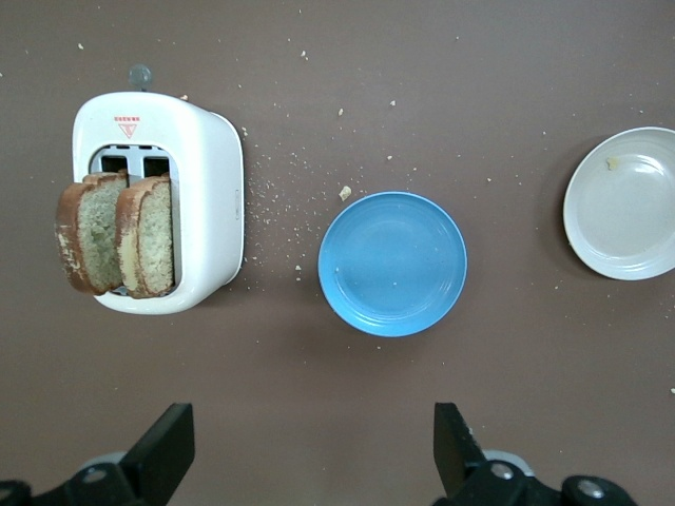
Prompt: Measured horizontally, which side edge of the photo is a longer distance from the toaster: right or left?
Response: right

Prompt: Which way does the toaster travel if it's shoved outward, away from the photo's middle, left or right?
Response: left

